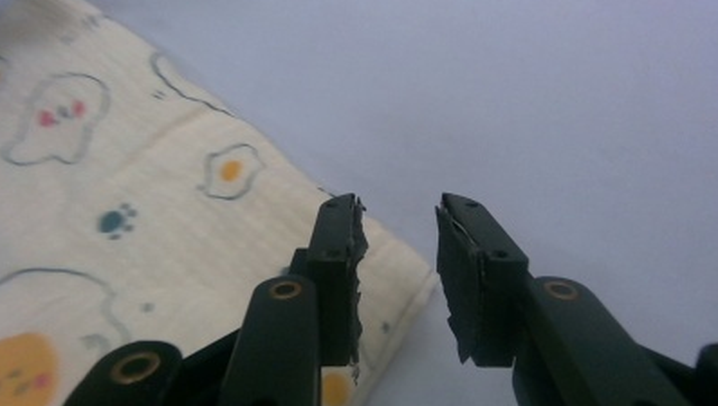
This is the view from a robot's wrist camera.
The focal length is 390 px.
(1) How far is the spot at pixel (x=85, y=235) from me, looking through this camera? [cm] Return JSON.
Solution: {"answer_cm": 17.2}
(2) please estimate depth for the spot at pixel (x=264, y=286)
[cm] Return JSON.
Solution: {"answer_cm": 7.2}
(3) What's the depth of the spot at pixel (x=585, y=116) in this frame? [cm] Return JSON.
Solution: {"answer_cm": 18.8}
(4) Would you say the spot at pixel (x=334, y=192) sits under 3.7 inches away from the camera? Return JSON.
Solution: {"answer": false}
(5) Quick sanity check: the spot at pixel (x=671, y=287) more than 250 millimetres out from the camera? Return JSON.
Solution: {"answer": false}
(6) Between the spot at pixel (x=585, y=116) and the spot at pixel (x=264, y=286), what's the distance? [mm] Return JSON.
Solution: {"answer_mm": 181}
